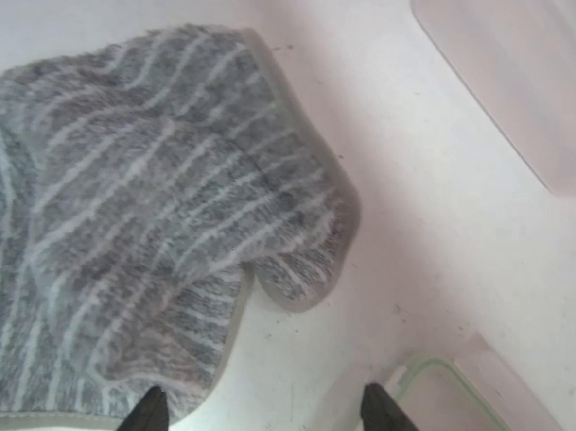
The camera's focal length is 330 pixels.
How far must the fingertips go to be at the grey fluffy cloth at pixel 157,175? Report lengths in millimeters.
85
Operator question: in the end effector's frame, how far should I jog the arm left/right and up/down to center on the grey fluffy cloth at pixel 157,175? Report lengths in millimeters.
42 left / 45 up
